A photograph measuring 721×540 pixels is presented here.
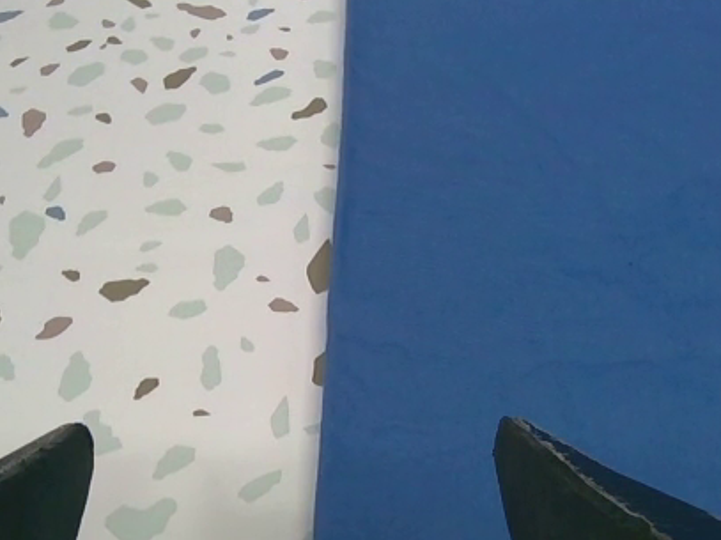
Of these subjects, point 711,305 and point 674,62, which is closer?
point 711,305

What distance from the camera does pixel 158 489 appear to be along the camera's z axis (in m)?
0.214

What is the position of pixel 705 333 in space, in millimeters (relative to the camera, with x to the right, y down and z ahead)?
(119, 22, 241)

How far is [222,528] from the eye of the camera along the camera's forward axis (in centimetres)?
20.5

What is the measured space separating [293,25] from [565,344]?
0.764ft

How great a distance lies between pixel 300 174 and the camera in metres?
0.304

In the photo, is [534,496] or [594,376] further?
[594,376]

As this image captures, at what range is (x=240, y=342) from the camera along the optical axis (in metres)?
0.249

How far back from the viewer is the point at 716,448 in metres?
0.214

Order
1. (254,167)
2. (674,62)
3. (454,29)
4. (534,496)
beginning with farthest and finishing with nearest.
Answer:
(454,29)
(674,62)
(254,167)
(534,496)

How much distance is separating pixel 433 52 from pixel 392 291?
146 millimetres

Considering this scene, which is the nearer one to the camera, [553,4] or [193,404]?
[193,404]

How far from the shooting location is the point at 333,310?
0.253 m

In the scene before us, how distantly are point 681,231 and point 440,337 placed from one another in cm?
10.6

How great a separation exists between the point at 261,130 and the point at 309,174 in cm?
3.9

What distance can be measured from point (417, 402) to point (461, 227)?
0.263 feet

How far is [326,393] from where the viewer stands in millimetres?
231

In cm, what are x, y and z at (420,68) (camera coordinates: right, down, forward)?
(2.8, -9.6, 33.9)

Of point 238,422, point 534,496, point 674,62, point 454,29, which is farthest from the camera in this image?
point 454,29

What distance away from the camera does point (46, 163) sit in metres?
0.315

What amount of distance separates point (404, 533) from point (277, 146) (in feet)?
0.605

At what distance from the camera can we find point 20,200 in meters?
0.300

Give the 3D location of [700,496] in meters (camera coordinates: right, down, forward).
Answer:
(0.101, 0.068, 0.204)
